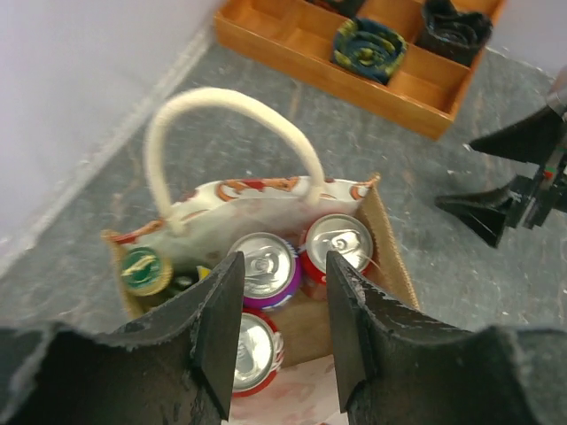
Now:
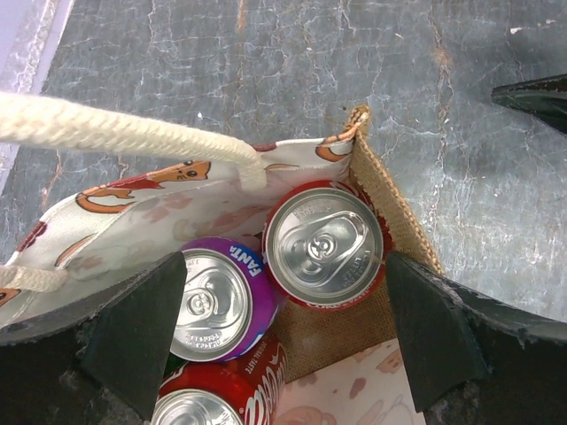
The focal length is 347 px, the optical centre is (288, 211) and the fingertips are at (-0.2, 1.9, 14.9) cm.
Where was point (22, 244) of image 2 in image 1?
[182, 199]
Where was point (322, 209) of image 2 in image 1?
[341, 226]
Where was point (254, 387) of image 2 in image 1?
[278, 330]
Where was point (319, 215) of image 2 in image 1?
[339, 228]
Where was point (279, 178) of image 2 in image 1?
[321, 204]
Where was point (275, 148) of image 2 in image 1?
[332, 182]
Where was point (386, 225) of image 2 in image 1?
[377, 244]
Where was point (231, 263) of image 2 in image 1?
[283, 245]
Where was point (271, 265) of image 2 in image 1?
[308, 250]
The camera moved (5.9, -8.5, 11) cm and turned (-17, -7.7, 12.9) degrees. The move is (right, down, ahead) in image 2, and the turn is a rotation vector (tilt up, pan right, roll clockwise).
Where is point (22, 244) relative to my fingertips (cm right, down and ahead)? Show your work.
Match in image 1: (182, 199)
Lens distortion: small
Without the rotation = (182, 199) rotated by (17, 7.7, -12.9) degrees = (216, 114)
Shift in x = 216 - 22 = 194 px
Pixels from centre = 216 - 288 = -72 px
Depth = (focal length * move right - pixels from centre * move ahead) / shift = (347 * 5.9 - (-72) * 11) / 194 = (2047.3 - (-792)) / 194 = 2839.3 / 194 = 14.6 cm
Right of the camera: about -11.4 cm
Down from the camera: about 1.4 cm
From the fingertips = (right, down, depth) - fingertips = (-11.4, 1.4, 14.6) - (-0.2, 1.9, 14.9) = (-11.2, -0.5, -0.3) cm
Between the fingers? no
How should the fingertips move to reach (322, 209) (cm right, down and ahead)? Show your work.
Match in image 1: (341, 226)
Lens distortion: small
Without the rotation = (341, 226) rotated by (17, 7.7, -12.9) degrees = (383, 102)
Shift in y = 102 - 209 = -107 px
Pixels from centre = 102 - 211 = -109 px
Depth = (focal length * move down - pixels from centre * move ahead) / shift = (347 * (-8.5) - (-109) * 11) / (-107) = (-2949.5 - (-1199)) / (-107) = -1750.5 / (-107) = 16.4 cm
Right of the camera = (x - centre x) * depth / focal length = (322 - 288) * 16.4 / 347 = 1.6 cm
Down from the camera = (y - centre y) * depth / focal length = (209 - 211) * 16.4 / 347 = -0.1 cm
From the fingertips = (right, down, depth) - fingertips = (1.6, -0.1, 16.4) - (-0.2, 1.9, 14.9) = (1.8, -2.0, 1.5) cm
Between the fingers? no
